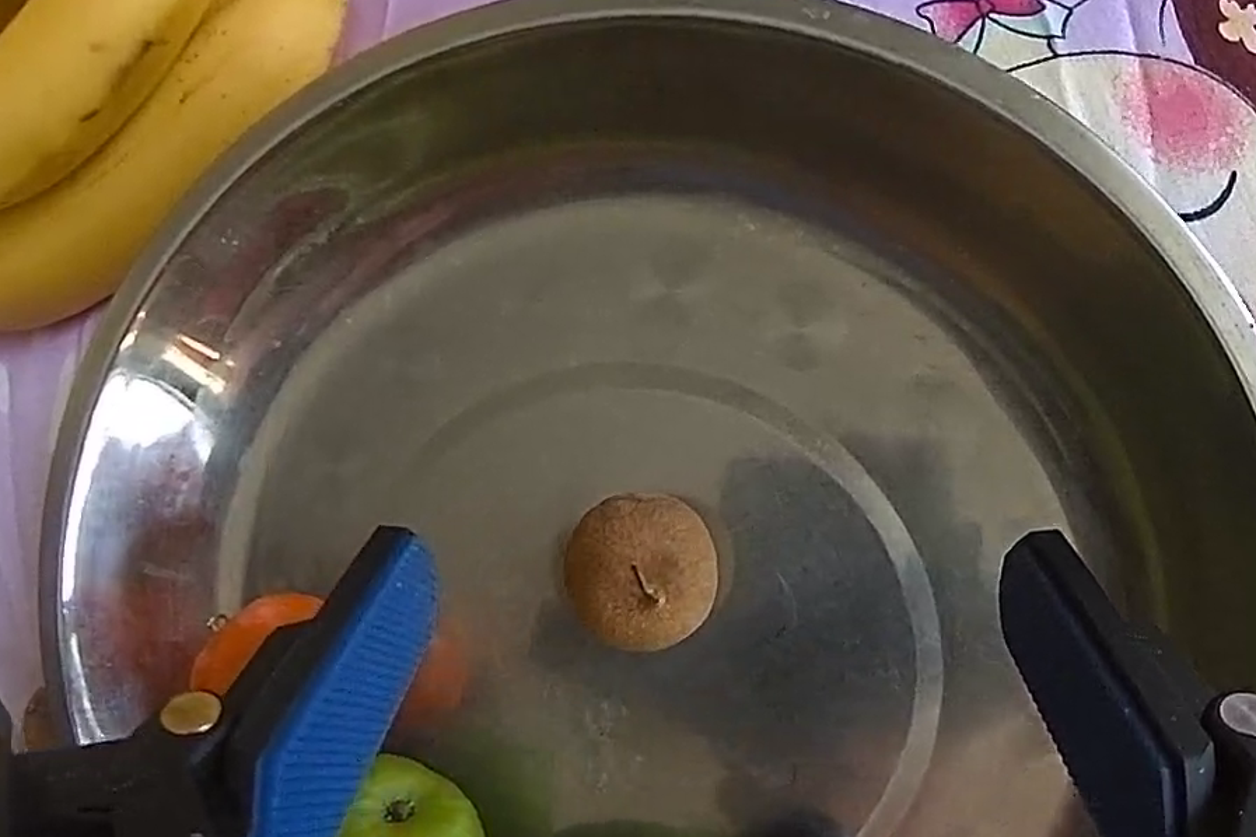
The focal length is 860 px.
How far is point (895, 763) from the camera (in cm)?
13.4
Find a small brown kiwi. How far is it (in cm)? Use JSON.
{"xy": [643, 556], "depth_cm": 12.7}
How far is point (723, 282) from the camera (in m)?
0.158
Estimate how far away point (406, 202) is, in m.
0.161
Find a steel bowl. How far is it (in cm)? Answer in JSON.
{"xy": [768, 259], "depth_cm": 15.7}
